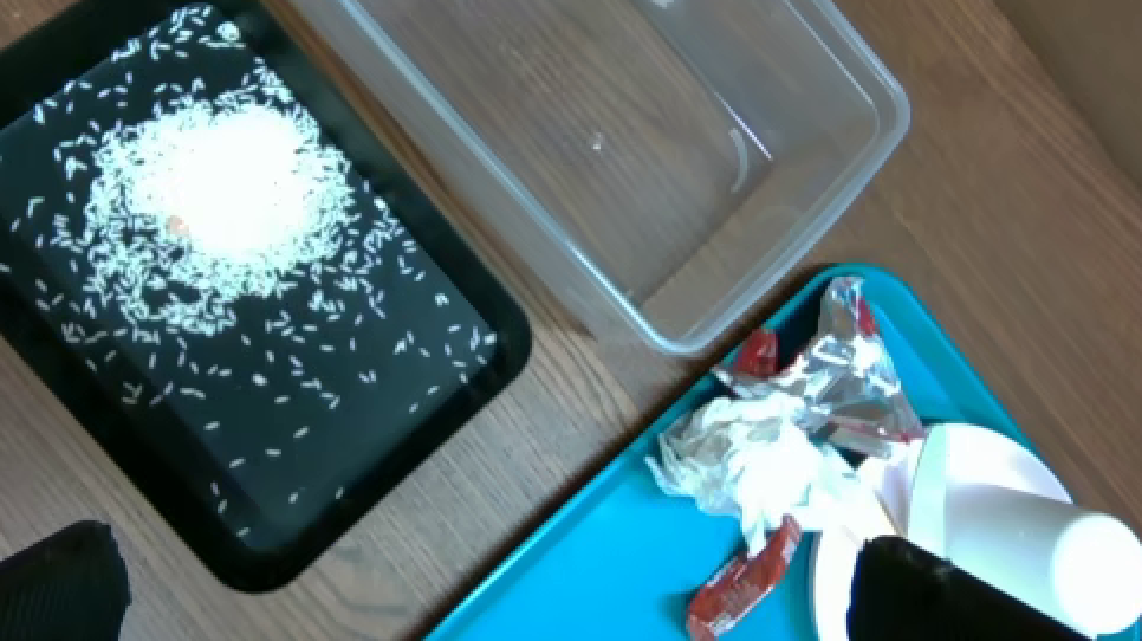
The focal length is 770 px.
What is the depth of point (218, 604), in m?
0.374
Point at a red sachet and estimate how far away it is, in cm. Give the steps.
Position in the image: (741, 585)
Edge pixels: (688, 632), (800, 530)
Span in pixels = √((800 − 688)² + (632 − 530)²) = 151 px
Real span ≈ 8.1 cm
Distance = focal length × real span / span in pixels = 770 × 8.1 / 151 = 41.3 cm
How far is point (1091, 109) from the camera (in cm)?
51.1
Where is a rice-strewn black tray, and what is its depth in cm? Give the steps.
Position in the image: (268, 412)
Edge pixels: (20, 42), (402, 474)
Span in pixels = √((402 − 20)² + (474 − 42)²) = 577 px
Real span ≈ 27.4 cm
Distance = focal length × real span / span in pixels = 770 × 27.4 / 577 = 36.6 cm
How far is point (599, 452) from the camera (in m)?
0.423
